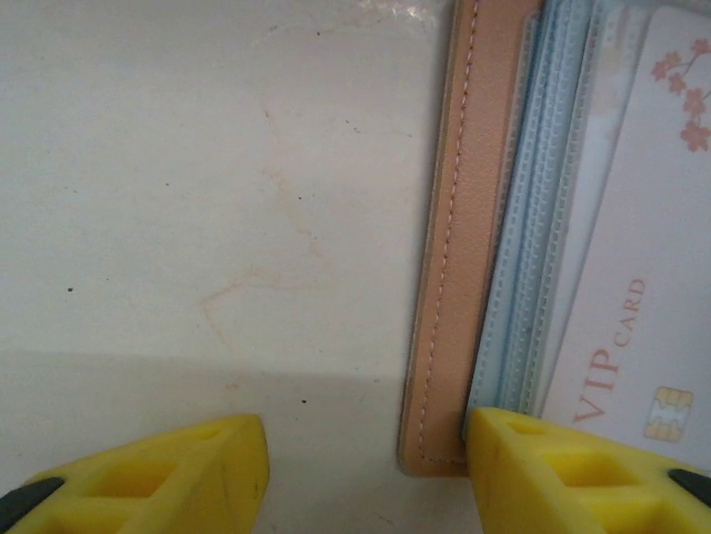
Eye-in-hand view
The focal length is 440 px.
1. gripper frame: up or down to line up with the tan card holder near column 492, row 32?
up
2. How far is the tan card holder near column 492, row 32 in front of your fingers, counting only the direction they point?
2.6 cm
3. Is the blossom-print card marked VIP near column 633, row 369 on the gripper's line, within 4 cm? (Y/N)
N
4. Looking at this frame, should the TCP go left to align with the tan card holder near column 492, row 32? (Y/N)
N
